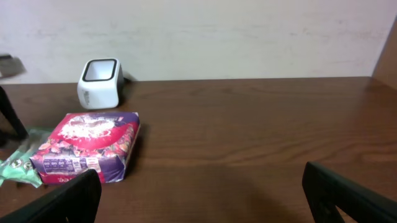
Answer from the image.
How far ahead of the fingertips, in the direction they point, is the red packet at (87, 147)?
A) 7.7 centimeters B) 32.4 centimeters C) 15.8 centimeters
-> C)
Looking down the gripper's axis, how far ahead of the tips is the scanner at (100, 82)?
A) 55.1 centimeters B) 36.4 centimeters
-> B)
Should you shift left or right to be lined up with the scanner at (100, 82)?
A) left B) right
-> A)
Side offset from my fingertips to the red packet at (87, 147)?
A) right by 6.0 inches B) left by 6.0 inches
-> B)
